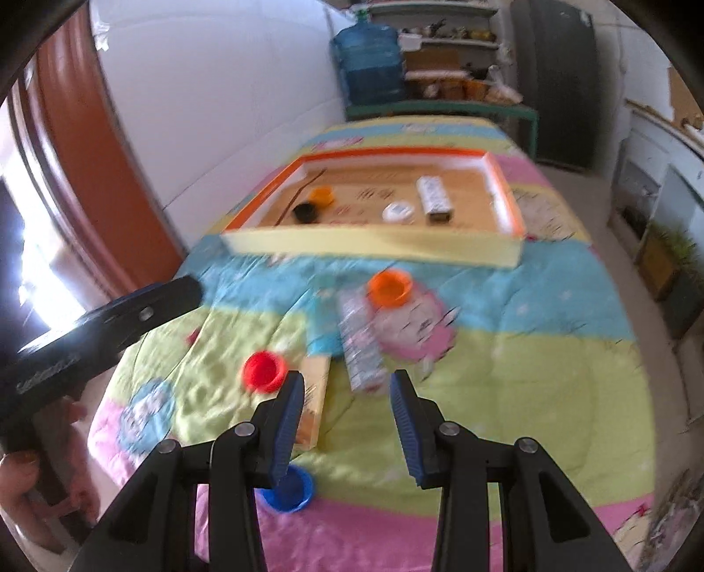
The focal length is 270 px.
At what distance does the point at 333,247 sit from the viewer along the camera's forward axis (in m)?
0.244

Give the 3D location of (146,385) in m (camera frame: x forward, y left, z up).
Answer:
(0.194, 0.191, -0.074)

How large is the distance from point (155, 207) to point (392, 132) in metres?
0.525

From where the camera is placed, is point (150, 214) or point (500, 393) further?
point (150, 214)

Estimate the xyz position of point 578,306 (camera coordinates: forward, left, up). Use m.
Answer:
(0.164, -0.190, 0.001)

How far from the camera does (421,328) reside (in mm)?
184

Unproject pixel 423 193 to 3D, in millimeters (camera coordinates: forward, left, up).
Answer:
(277, -84, 129)

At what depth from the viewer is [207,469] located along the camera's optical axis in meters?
0.062

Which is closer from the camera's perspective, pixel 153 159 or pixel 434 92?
pixel 153 159

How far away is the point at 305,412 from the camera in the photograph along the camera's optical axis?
0.144 metres

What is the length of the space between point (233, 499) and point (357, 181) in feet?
1.221

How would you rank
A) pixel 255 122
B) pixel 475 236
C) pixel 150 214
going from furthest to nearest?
1. pixel 255 122
2. pixel 150 214
3. pixel 475 236

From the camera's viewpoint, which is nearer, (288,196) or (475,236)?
(475,236)

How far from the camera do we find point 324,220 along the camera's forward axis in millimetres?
294

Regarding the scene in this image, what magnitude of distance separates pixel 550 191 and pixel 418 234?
0.266m

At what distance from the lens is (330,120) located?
0.762 metres

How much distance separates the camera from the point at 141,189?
0.236 meters

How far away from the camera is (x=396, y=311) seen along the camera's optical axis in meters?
0.197

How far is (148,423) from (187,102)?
0.416 meters

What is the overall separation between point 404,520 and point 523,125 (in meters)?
2.586

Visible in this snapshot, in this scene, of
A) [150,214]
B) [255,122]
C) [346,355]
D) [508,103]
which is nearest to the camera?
[346,355]

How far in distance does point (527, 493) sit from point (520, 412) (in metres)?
0.105

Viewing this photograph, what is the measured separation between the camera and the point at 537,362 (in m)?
0.147
